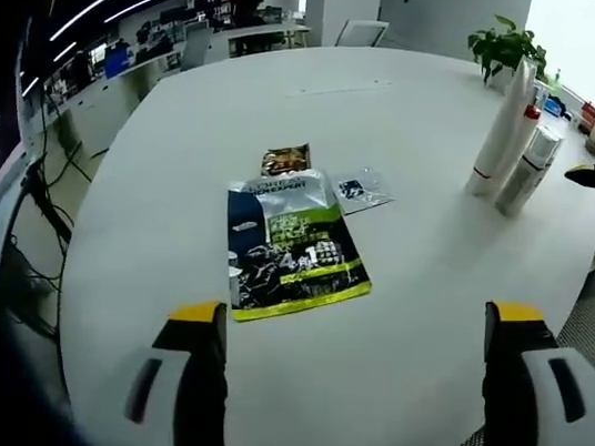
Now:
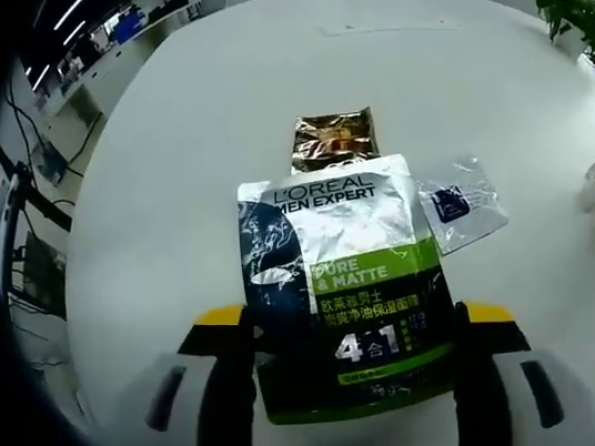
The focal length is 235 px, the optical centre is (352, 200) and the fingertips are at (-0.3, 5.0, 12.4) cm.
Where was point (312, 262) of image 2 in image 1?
[269, 216]
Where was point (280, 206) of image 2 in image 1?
[252, 192]
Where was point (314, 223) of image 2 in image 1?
[271, 199]
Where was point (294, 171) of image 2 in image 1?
[262, 176]
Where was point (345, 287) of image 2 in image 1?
[286, 228]
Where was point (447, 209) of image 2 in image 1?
[349, 191]
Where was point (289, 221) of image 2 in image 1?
[257, 199]
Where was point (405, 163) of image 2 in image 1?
[325, 171]
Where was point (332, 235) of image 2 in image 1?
[281, 204]
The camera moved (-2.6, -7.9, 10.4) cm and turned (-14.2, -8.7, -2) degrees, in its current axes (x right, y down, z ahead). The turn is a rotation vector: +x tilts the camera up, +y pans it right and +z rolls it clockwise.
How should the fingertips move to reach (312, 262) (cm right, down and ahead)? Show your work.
In image 1: (269, 216)
Lens distortion: small
Corrected for the turn = (269, 216) rotated by (14.2, 8.7, 2) degrees = (307, 155)
Disparity in y = 155 - 262 = -107 px
Pixels from centre = 155 - 200 = -45 px
Depth = (focal length * move down - pixels from centre * move ahead) / disparity = (235 * (-7.9) - (-45) * 10.4) / (-107) = (-1856.5 - (-468)) / (-107) = -1388.5 / (-107) = 13.0 cm
Right of the camera = (x - centre x) * depth / focal length = (312 - 352) * 13.0 / 235 = -2.2 cm
Down from the camera = (y - centre y) * depth / focal length = (262 - 200) * 13.0 / 235 = 3.4 cm
From the fingertips = (right, down, depth) - fingertips = (-2.2, 3.4, 13.0) - (-0.3, 5.0, 12.4) = (-1.9, -1.6, 0.6) cm
If I closed now, would that point be between the fingertips? maybe
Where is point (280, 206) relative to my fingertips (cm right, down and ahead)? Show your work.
In image 1: (252, 192)
Lens distortion: small
Corrected for the turn = (252, 192) rotated by (14.2, 8.7, 2) degrees = (290, 131)
Disparity in y = 131 - 206 = -75 px
Pixels from centre = 131 - 200 = -69 px
Depth = (focal length * move down - pixels from centre * move ahead) / disparity = (235 * (-7.9) - (-69) * 10.4) / (-75) = (-1856.5 - (-717.6)) / (-75) = -1138.9 / (-75) = 15.2 cm
Right of the camera = (x - centre x) * depth / focal length = (280 - 352) * 15.2 / 235 = -4.7 cm
Down from the camera = (y - centre y) * depth / focal length = (206 - 200) * 15.2 / 235 = 0.4 cm
From the fingertips = (right, down, depth) - fingertips = (-4.7, 0.4, 15.2) - (-0.3, 5.0, 12.4) = (-4.4, -4.6, 2.8) cm
If I closed now, would that point be between the fingertips? no
